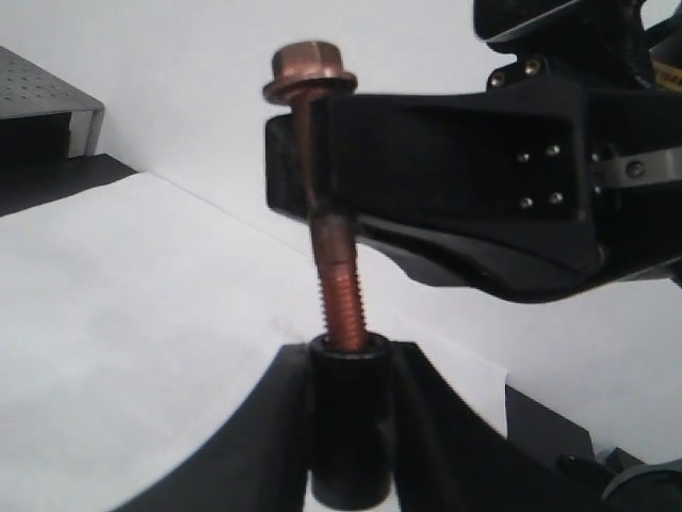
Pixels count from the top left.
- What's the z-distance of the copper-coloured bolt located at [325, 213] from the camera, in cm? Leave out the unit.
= 11.1
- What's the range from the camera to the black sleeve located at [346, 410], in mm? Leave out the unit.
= 103
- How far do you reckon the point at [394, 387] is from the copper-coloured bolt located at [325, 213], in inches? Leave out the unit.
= 1.5
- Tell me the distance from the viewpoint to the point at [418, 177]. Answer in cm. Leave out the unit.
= 12.2
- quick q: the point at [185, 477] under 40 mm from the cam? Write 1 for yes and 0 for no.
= 0
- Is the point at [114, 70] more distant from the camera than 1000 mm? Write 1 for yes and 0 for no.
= 0
